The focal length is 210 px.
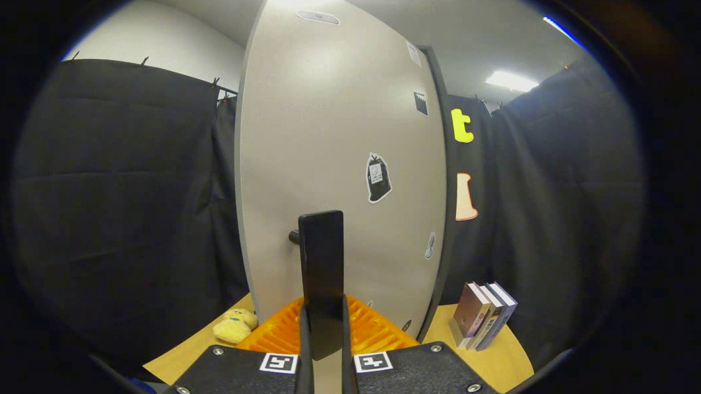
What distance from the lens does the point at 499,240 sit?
92.1 cm

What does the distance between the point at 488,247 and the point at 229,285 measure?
1438 millimetres

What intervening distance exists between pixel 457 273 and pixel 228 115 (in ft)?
5.085

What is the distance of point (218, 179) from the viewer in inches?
34.03

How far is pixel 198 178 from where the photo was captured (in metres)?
0.782

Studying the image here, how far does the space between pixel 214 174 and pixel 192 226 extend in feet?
0.990

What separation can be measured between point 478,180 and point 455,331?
35.40 inches

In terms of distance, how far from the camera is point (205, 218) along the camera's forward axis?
0.820 m

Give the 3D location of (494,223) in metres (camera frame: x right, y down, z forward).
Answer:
(0.812, 0.162, 0.980)

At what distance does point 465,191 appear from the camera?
1.060 meters

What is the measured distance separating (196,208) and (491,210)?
150.8 cm

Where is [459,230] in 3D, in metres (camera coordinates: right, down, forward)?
(0.608, 0.208, 1.056)

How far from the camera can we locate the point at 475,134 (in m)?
1.048

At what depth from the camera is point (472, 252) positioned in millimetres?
1024

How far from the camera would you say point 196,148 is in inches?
29.56

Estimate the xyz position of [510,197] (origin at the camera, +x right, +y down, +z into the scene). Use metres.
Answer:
(0.837, -0.005, 0.876)

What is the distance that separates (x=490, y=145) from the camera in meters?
1.006
